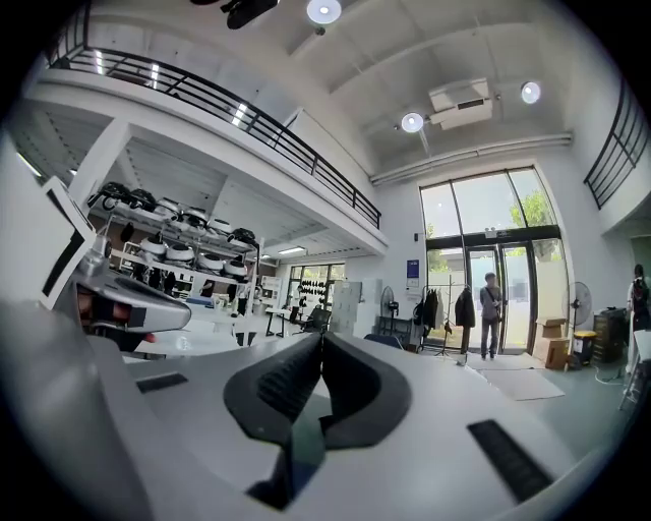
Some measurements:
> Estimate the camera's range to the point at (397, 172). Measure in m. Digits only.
4.0
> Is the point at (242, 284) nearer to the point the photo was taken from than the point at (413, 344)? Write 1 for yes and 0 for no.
1
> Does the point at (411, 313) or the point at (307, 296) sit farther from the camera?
point at (307, 296)
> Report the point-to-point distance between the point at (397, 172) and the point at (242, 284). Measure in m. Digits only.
4.9
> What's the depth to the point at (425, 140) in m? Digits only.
3.1
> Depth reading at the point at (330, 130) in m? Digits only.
3.2
